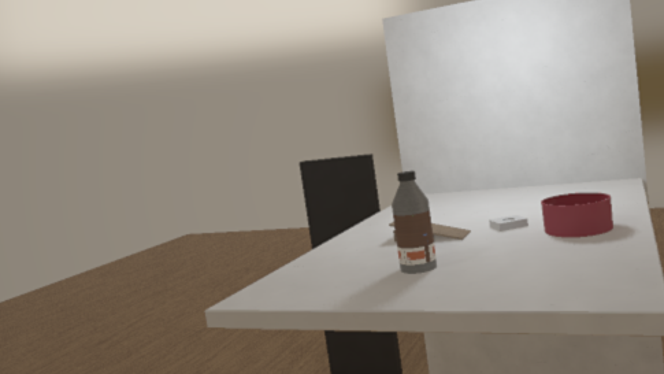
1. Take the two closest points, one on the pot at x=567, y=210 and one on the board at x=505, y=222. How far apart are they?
5 centimeters
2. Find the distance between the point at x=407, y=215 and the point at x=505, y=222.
30 centimeters
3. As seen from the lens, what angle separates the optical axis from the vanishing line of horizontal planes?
7 deg
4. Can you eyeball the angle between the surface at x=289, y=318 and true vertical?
2 deg
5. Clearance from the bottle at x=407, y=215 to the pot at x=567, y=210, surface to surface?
24 centimeters
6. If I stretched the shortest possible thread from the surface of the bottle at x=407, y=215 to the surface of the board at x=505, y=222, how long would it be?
22 centimeters
